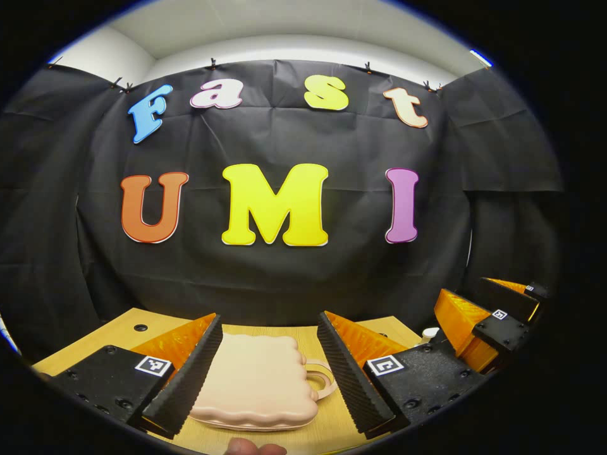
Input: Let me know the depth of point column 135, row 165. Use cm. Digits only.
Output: 45
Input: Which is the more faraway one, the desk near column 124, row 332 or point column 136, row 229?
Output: point column 136, row 229
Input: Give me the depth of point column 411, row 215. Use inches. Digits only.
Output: 24
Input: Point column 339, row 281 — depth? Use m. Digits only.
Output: 0.59
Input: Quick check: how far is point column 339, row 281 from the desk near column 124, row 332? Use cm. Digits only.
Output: 67
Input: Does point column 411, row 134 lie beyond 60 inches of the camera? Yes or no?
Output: no
